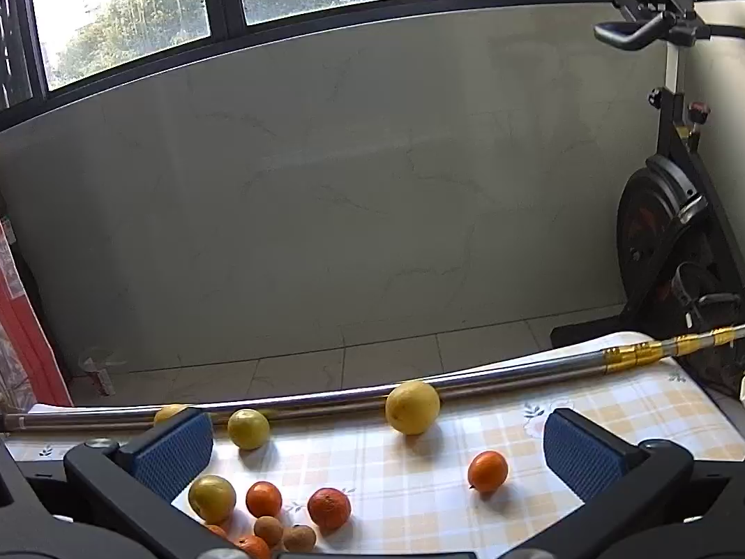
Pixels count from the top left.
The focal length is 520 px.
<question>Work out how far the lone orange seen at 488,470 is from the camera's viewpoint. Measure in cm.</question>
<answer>43.5 cm</answer>
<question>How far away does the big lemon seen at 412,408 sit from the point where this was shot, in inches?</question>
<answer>20.5 in</answer>
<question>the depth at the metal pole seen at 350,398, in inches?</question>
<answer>23.2 in</answer>
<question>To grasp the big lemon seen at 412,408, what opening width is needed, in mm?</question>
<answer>54 mm</answer>
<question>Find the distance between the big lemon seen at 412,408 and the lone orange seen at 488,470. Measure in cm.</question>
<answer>11.2 cm</answer>
